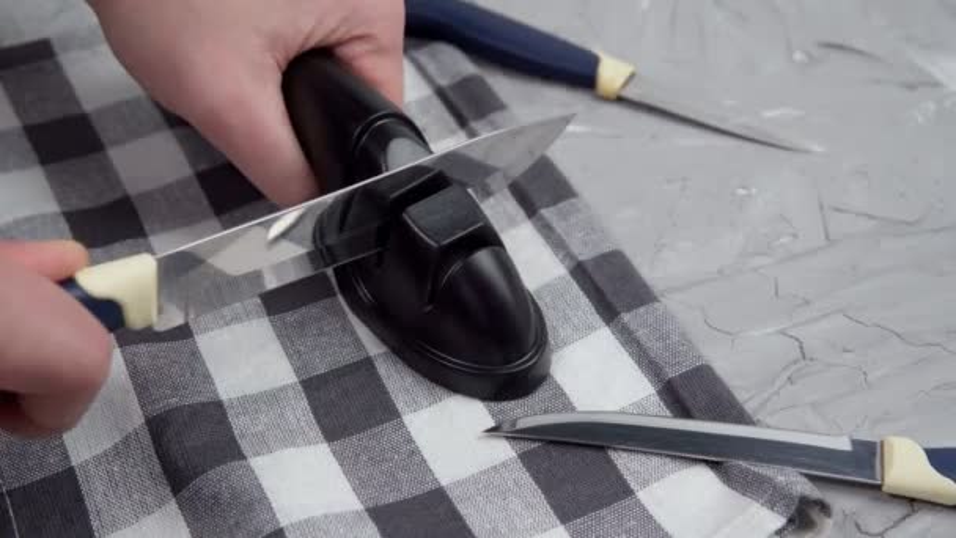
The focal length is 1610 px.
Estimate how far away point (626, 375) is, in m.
0.67
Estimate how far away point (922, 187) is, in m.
0.76
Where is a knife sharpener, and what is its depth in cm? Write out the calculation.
Pixel: (419, 243)
Endpoints: (299, 57), (516, 397)
Size in pixels = √((516 - 299)² + (397 - 57)²) = 403 px
True size ≈ 16.0 cm
Distance from the camera = focal length × true size / size in pixels = 1610 × 16.0 / 403 = 63.9 cm
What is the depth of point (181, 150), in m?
0.75
